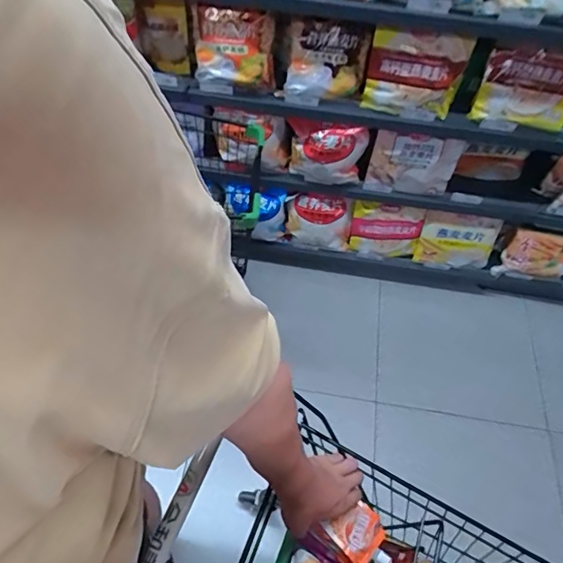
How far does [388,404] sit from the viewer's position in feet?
5.72

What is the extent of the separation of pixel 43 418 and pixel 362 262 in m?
1.78

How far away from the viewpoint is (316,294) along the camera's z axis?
2.06 m

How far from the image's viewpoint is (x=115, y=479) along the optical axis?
15.02 inches

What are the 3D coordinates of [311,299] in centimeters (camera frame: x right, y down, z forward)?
(13.6, 8.0, 206.6)

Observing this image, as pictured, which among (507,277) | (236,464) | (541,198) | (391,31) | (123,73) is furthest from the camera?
(507,277)

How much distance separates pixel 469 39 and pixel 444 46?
64 millimetres

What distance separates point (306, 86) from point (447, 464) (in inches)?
53.59

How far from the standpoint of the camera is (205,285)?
0.27m

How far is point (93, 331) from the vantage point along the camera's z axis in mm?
241

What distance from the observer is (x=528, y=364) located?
1.78m

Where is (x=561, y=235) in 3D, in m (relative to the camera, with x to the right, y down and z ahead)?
(1.036, -0.171, 1.723)

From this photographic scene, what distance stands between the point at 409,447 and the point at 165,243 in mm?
1673

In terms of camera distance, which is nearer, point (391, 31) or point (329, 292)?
point (391, 31)

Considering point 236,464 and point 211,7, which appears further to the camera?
point 236,464

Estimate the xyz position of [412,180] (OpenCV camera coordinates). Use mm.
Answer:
(458, -353, 1628)

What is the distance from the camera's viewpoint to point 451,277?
1.93m

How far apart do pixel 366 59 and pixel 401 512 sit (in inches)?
47.17

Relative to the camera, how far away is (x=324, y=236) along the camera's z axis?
6.129 ft

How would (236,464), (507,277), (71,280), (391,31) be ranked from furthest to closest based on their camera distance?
(507,277) → (236,464) → (391,31) → (71,280)

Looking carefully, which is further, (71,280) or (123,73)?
(71,280)

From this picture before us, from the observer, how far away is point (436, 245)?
1.85m

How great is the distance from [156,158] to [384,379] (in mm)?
1837
